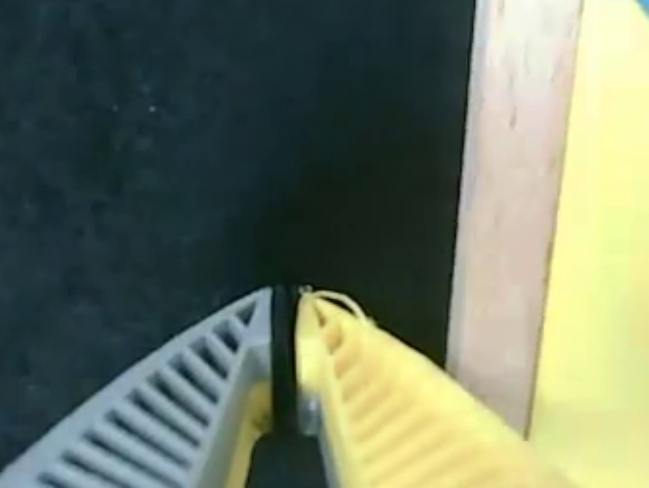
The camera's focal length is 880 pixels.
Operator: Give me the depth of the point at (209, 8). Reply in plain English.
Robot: Maybe 0.106 m.
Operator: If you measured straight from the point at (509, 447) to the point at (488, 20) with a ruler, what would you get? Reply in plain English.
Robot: Roughly 0.049 m.
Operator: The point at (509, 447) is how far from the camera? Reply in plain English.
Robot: 0.097 m or so.
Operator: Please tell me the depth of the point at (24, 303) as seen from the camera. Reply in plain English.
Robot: Depth: 0.121 m.
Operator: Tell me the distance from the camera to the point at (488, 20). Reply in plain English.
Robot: Roughly 0.104 m.
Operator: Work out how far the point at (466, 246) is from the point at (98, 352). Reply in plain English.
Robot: That's roughly 0.052 m.
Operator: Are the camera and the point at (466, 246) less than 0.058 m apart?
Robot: no
